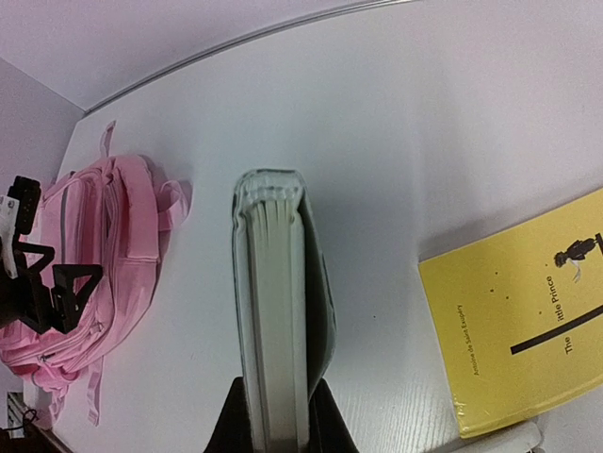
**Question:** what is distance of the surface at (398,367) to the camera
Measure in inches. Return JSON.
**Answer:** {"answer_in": 9.5}

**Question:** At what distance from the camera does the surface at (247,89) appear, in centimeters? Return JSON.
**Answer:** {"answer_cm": 41.6}

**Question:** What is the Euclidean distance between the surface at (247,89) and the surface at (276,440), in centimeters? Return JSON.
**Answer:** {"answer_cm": 43.0}

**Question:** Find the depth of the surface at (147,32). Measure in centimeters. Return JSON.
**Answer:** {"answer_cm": 47.6}

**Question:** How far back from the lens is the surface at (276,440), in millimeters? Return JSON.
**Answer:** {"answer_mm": 62}

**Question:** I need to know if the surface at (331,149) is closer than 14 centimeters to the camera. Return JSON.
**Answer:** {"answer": false}

